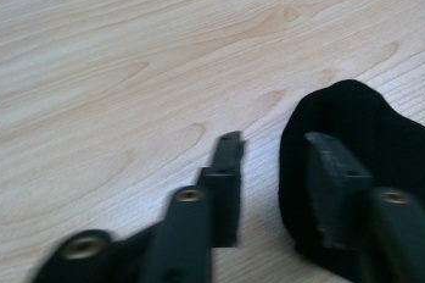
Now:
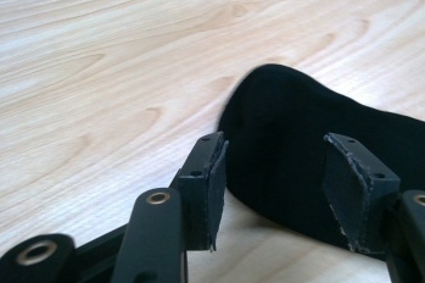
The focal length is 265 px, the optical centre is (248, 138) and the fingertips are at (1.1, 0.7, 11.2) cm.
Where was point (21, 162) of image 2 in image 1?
[68, 176]
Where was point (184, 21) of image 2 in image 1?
[231, 26]
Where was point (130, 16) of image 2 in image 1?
[176, 20]
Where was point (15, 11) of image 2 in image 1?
[65, 16]
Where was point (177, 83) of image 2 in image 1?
[223, 96]
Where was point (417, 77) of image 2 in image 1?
out of view
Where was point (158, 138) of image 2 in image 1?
[204, 157]
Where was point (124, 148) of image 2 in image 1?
[168, 166]
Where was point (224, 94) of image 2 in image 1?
[275, 110]
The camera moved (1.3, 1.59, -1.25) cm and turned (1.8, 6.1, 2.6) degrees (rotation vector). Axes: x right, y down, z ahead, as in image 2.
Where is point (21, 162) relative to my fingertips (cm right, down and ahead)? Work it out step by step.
Same point in image 1: (68, 176)
Lens distortion: small
Without the rotation = (68, 176) rotated by (-1.8, -6.1, -2.6) degrees = (24, 198)
Disparity in y = 198 - 162 = 36 px
Pixels from centre = 198 - 138 = 60 px
Depth = (focal length × move down - pixels from centre × move ahead) / disparity = (265 × 1.59 - 60 × (-1.25)) / 36 = (421.35 - (-75)) / 36 = 496.35 / 36 = 13.8 cm
Right of the camera ≈ -12.0 cm
Down from the camera ≈ 1.3 cm
From the fingertips = (right, down, depth) - fingertips = (-12.0, 1.3, 13.8) - (1.1, 0.7, 11.2) = (-13.1, 0.6, 2.6) cm
If I closed now, would that point be between the fingertips? no
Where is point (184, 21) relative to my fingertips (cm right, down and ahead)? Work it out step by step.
Same point in image 1: (231, 26)
Lens distortion: small
Without the rotation = (231, 26) rotated by (-1.8, -6.1, -2.6) degrees = (198, 36)
Disparity in y = 36 - 21 = 15 px
Pixels from centre = 36 - 138 = -102 px
Depth = (focal length × move down - pixels from centre × move ahead) / disparity = (265 × 1.59 - (-102) × (-1.25)) / 15 = (421.35 - 127.5) / 15 = 293.85 / 15 = 19.6 cm
Right of the camera = (x - centre x) × depth / focal length = (184 - 248) × 19.6 / 265 = -4.7 cm
Down from the camera = (y - centre y) × depth / focal length = (21 - 138) × 19.6 / 265 = -8.7 cm
From the fingertips = (right, down, depth) - fingertips = (-4.7, -8.7, 19.6) - (1.1, 0.7, 11.2) = (-5.8, -9.4, 8.4) cm
If I closed now, would that point be between the fingertips? no
